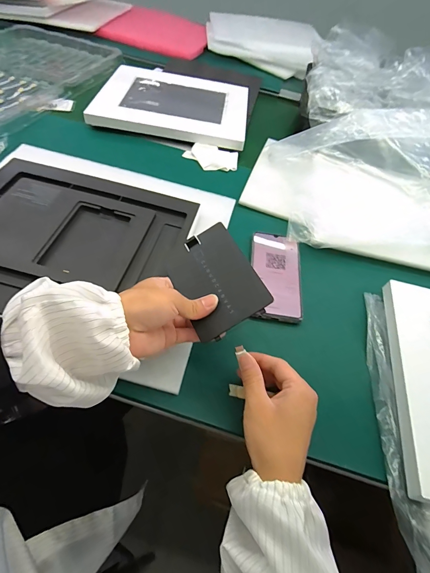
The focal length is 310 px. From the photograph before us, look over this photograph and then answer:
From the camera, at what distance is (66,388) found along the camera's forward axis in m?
0.218

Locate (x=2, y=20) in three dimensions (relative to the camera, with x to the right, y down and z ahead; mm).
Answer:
(-596, -747, 860)

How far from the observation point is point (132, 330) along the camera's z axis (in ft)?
0.840

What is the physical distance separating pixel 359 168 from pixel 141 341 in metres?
0.509

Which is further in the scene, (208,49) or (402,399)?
(208,49)

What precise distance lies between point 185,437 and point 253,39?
120.8 centimetres

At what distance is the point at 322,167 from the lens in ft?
1.802

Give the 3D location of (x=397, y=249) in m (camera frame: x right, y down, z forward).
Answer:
(0.275, -0.056, 0.462)

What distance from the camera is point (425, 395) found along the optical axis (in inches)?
13.46

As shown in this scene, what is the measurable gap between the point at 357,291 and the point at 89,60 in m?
0.862

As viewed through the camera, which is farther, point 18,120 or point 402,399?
point 18,120

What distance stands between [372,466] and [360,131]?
514 millimetres

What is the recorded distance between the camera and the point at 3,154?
0.503m

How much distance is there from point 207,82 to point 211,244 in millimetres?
558

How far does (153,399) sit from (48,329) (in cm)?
14.3

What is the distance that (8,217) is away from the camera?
0.401m

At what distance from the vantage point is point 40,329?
0.212 metres

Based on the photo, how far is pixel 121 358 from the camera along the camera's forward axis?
235mm

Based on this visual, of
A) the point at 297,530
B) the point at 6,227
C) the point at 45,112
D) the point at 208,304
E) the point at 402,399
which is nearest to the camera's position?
the point at 297,530

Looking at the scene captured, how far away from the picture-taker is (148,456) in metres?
0.962

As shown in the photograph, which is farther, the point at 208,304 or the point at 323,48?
the point at 323,48

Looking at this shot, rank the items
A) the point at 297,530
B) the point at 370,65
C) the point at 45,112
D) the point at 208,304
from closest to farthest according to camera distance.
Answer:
the point at 297,530 → the point at 208,304 → the point at 45,112 → the point at 370,65

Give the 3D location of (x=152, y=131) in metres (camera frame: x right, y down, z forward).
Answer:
(-0.121, -0.298, 0.591)
